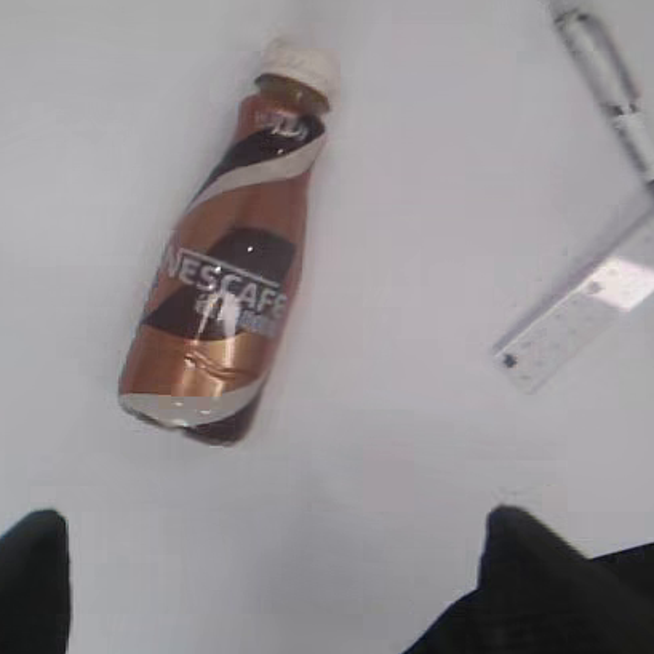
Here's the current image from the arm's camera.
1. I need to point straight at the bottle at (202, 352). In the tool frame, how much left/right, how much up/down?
In the tool frame, pointing the fingers straight at the bottle at (202, 352) calls for a shift of 0.026 m to the left and 0.033 m down.
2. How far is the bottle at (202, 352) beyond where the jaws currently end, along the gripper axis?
About 0.178 m.
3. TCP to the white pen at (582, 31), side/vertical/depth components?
The fingertips need to go 0.136 m to the right, 0.081 m up and 0.274 m forward.
